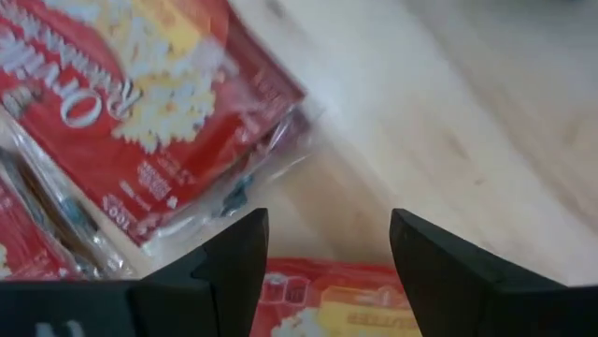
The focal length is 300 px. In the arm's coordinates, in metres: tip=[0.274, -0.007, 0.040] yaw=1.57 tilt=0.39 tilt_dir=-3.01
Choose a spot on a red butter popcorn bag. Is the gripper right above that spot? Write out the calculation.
Red butter popcorn bag: pixel (146, 94)
Spot straight below the gripper: (327, 207)
Error right in the picture ≈ -0.080 m
Error up in the picture ≈ 0.052 m
Picture right, in the arm's axes = (cos(yaw), sin(yaw)) = (cos(1.57), sin(1.57)) = (0.001, 1.000)
Picture up, in the arm's axes = (-sin(yaw), cos(yaw)) = (-1.000, 0.001)
Move = error right × picture right + error up × picture up = -0.080 × (0.001, 1.000) + 0.052 × (-1.000, 0.001) = (-0.052, -0.080) m
Target = tip + move = (0.274, -0.007) + (-0.052, -0.080) = (0.222, -0.087) m
Length of the move = √((-0.052)² + (-0.080)²) = 0.095 m
Lined up (within 0.02 m)? 0.095 ≥ 0.02, so no
